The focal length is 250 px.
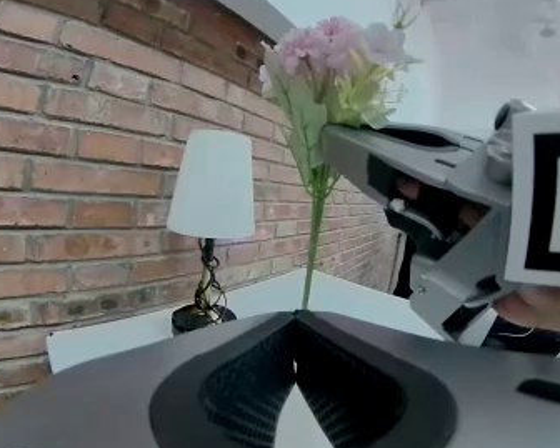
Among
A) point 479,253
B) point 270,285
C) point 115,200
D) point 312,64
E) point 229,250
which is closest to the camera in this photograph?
point 479,253

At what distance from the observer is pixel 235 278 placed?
0.69 m

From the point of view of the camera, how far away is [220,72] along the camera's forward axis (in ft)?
1.68

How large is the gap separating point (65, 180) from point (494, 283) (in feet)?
1.70

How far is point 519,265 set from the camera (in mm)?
70

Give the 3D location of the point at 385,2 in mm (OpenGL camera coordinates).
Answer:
(504, 1064, -877)

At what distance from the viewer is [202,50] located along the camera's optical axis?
1.517 ft

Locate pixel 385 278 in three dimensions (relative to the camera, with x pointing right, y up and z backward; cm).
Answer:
(91.7, -49.5, -208.1)

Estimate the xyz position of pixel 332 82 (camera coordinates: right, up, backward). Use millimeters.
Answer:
(30, 81, -128)

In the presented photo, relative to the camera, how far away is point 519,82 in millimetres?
2124

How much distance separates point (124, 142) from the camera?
0.40m

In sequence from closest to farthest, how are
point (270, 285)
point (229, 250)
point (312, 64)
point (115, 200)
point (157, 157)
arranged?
point (312, 64) → point (115, 200) → point (157, 157) → point (229, 250) → point (270, 285)

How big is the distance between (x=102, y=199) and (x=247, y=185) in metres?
0.26

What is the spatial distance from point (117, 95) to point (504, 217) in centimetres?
52.3

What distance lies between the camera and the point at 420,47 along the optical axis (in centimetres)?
154.5

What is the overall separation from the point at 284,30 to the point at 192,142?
37.6 centimetres

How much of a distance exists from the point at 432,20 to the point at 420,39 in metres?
1.18

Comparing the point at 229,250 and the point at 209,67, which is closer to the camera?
the point at 209,67

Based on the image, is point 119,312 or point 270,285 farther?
point 270,285

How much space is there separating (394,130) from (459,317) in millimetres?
125

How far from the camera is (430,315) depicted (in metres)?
0.14

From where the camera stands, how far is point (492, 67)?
2.27m

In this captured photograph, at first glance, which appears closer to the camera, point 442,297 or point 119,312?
point 442,297
